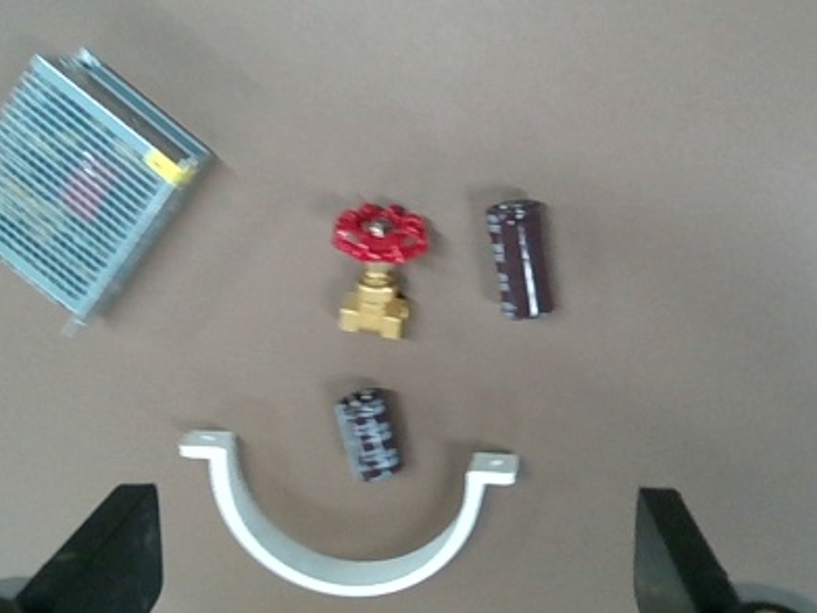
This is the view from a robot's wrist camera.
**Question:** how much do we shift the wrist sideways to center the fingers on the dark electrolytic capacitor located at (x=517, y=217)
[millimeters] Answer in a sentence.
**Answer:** The TCP must translate sideways to align with the dark electrolytic capacitor located at (x=517, y=217), by 47 millimetres right.

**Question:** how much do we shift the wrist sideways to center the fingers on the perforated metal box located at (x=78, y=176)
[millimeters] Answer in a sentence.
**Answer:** The TCP must translate sideways to align with the perforated metal box located at (x=78, y=176), by 198 millimetres left.

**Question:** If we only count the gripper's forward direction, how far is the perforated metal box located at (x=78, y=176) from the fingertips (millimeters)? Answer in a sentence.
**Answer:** To be level with the perforated metal box located at (x=78, y=176), the gripper must still advance 293 millimetres.

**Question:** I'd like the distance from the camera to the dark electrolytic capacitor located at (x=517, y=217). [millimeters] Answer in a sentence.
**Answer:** The dark electrolytic capacitor located at (x=517, y=217) is at a depth of 433 millimetres.

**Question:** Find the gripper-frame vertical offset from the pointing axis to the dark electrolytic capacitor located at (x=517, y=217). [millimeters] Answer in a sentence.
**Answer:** In gripper coordinates, the vertical correction needed to align with the dark electrolytic capacitor located at (x=517, y=217) is 43 millimetres up.

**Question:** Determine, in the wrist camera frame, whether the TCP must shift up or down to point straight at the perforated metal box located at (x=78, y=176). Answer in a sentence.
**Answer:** To aim directly at the perforated metal box located at (x=78, y=176), the end effector must shift, in its own camera frame, up.

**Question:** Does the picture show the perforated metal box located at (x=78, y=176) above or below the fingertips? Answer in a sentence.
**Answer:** In the picture, the perforated metal box located at (x=78, y=176) is above the fingertips.

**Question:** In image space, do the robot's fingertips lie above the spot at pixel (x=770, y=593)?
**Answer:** Yes.

